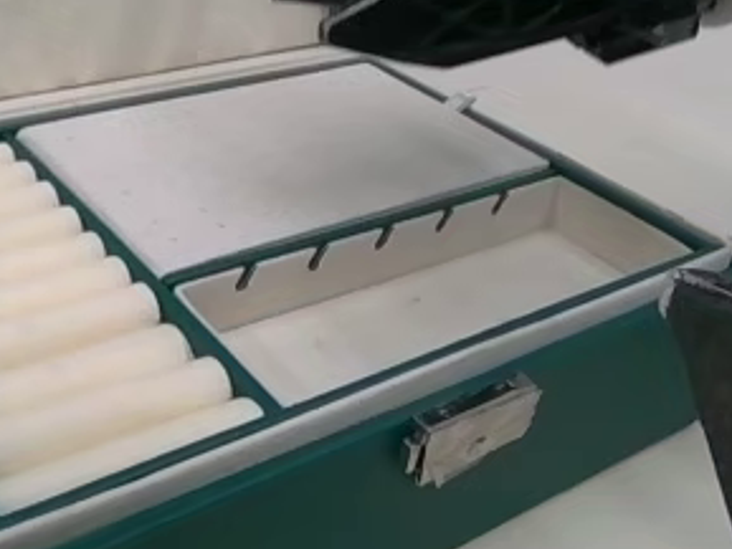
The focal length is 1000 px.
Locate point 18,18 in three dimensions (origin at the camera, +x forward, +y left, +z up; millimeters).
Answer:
(315, 114, 84)

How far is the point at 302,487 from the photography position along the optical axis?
0.20m

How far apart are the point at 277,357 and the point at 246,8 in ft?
0.58

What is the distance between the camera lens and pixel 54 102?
313mm

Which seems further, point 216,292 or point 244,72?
point 244,72

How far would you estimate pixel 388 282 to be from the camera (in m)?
0.28

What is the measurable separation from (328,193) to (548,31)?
0.09 metres

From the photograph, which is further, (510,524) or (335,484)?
(510,524)

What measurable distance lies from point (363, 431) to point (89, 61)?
0.19 metres

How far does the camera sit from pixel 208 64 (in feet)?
1.20

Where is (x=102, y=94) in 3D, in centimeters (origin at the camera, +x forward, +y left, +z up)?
(32.4, 8.8, 6.0)

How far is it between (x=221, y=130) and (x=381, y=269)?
2.94 inches

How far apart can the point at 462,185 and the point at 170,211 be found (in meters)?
0.09

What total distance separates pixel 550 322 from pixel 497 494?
4.8cm

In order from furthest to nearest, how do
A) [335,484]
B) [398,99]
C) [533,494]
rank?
[398,99]
[533,494]
[335,484]

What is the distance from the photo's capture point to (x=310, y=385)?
0.24m

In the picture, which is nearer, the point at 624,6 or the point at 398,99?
the point at 624,6

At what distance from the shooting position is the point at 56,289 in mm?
233

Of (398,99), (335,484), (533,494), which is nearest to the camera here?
(335,484)

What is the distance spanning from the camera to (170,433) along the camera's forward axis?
0.20 meters

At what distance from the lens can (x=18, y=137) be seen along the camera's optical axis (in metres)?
0.29

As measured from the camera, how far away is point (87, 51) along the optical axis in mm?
334

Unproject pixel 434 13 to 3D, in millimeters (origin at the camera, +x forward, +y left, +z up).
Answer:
(218, -14, 57)
